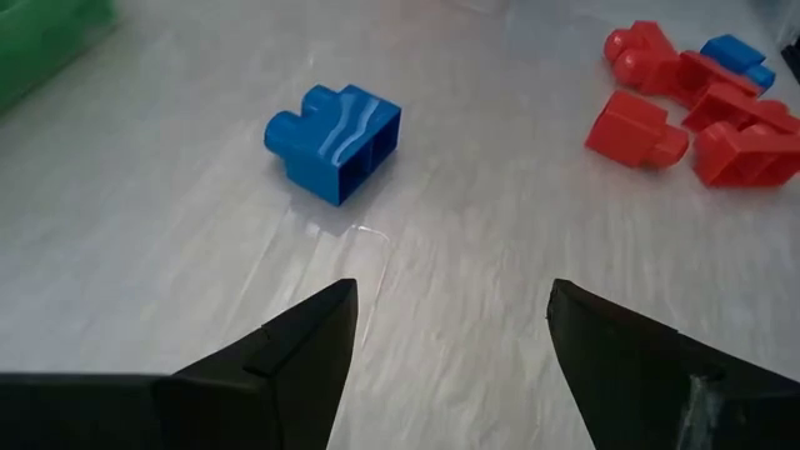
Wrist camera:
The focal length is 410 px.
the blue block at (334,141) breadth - 67 millimeters.
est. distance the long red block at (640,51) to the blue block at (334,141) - 266 millimeters.
